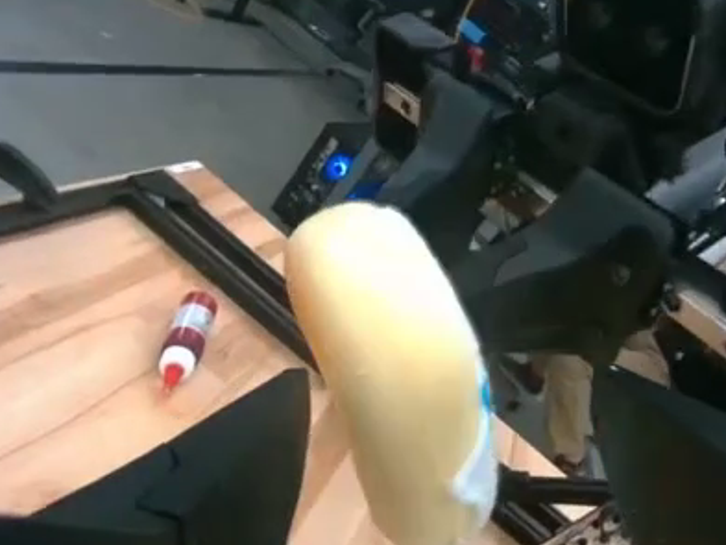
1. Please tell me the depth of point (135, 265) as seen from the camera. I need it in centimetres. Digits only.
63.1
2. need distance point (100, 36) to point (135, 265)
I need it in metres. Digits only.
3.046
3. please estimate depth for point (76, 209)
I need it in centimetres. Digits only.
62.6
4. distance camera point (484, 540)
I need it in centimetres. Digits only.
61.3
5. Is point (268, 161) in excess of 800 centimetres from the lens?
No
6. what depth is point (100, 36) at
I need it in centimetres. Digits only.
319.3
